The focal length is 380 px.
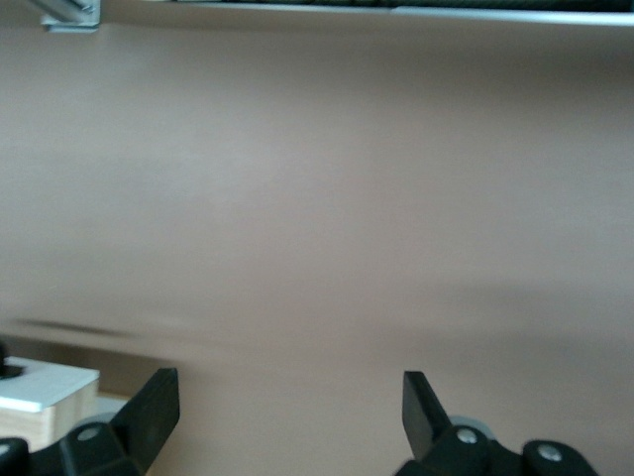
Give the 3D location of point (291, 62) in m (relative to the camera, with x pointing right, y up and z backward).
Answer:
(-0.036, 0.228, -0.494)

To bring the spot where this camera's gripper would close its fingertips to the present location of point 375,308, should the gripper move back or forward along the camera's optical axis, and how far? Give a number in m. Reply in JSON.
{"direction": "forward", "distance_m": 0.337}

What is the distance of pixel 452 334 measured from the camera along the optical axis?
0.49m

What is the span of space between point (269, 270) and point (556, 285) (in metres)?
0.36

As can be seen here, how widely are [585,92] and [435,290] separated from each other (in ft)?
0.97

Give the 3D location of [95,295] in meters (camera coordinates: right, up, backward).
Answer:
(-0.324, -0.080, -0.551)

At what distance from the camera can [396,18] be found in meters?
0.47

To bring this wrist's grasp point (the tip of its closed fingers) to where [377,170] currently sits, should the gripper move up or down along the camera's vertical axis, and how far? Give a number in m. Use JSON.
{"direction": "up", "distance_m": 0.148}

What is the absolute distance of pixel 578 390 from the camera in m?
0.48

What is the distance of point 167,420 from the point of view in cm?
14.1

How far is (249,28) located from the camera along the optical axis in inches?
19.61

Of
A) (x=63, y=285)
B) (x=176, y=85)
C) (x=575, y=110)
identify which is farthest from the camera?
(x=63, y=285)

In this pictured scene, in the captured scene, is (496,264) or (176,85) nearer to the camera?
(496,264)

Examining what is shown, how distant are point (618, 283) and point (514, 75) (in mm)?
283

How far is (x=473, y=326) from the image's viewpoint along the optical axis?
488 mm

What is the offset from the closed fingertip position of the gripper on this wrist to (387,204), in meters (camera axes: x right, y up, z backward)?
(0.098, 0.104, -0.327)

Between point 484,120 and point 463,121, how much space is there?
0.086 ft

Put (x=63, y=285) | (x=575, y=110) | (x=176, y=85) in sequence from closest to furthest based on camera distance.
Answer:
1. (x=575, y=110)
2. (x=176, y=85)
3. (x=63, y=285)

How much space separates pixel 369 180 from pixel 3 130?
533mm

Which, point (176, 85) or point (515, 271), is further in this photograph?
point (176, 85)

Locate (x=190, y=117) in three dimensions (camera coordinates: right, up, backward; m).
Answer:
(-0.174, 0.165, -0.515)

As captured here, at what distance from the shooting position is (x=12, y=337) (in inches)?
22.57

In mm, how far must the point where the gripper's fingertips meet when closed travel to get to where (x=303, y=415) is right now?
401

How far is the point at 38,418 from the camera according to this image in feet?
1.26

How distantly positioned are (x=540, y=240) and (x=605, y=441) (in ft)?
0.87

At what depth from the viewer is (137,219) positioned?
1.754 ft

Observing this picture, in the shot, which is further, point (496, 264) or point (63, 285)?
point (63, 285)
